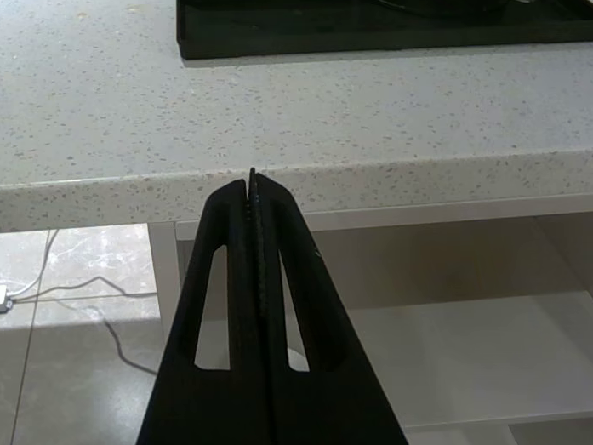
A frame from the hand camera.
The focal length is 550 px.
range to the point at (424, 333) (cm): 67.6
